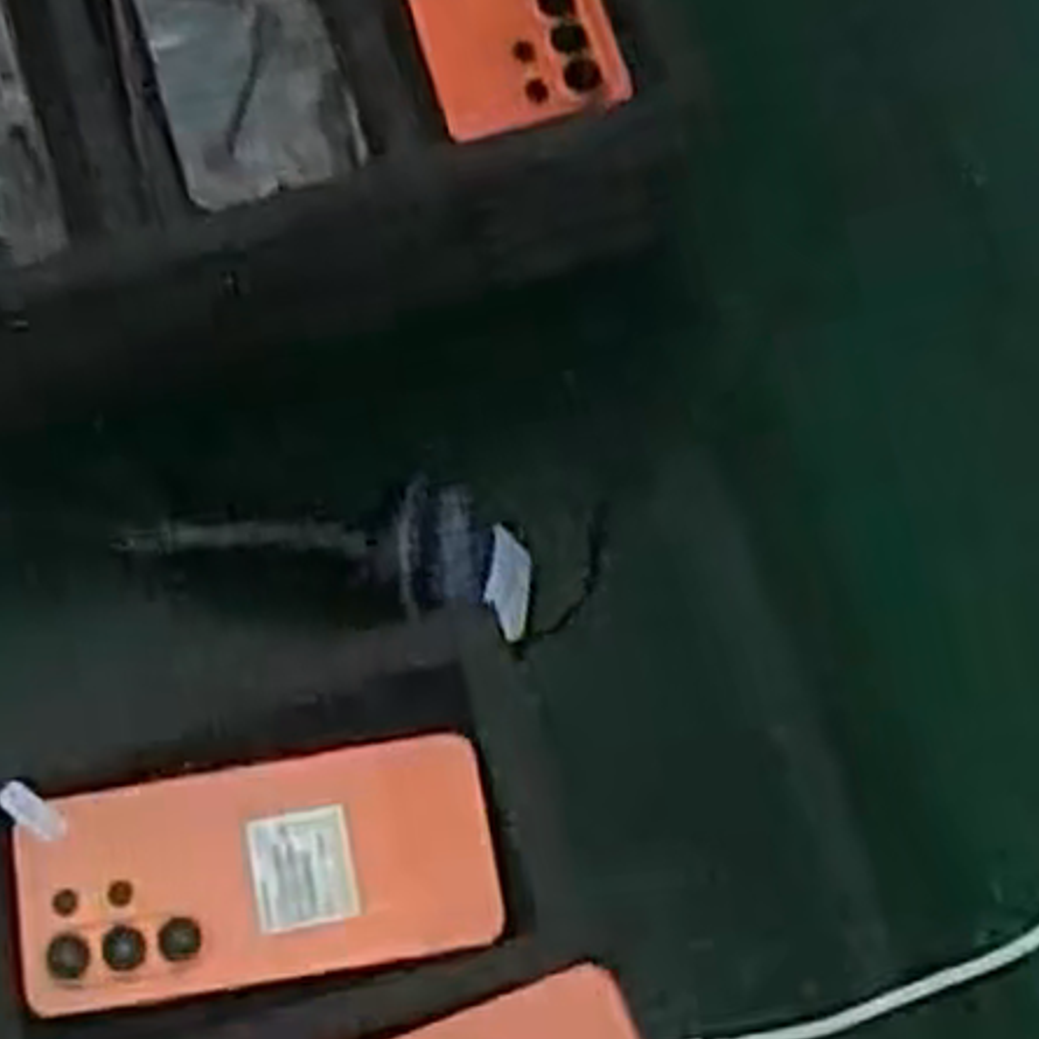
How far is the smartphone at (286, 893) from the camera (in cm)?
64.2
